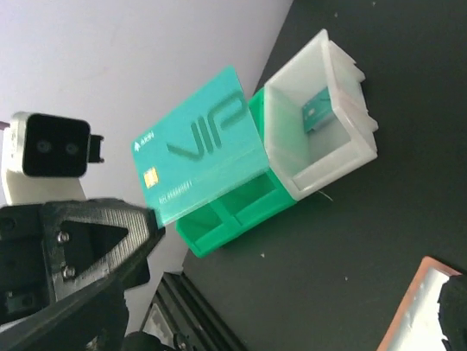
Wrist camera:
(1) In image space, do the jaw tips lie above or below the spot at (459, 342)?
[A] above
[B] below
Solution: A
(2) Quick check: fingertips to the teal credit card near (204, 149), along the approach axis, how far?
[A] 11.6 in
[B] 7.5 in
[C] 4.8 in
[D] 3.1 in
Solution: D
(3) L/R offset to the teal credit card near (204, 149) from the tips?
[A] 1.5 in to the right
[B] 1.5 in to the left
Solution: B
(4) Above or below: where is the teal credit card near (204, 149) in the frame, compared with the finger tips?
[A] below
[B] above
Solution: B
